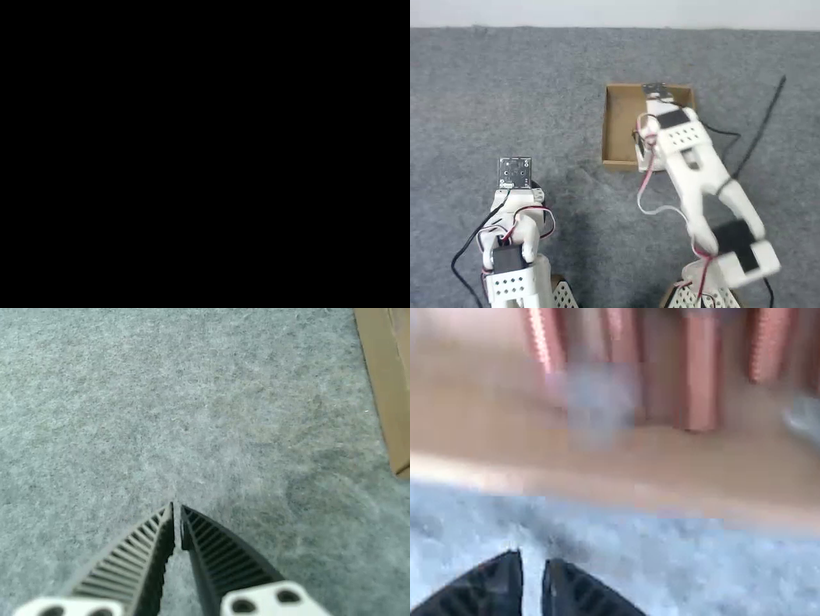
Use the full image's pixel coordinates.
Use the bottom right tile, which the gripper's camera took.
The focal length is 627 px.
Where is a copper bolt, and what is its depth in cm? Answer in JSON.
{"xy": [699, 371], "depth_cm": 14.4}
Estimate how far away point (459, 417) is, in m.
0.14
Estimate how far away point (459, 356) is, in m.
0.15
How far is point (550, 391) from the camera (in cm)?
14.9
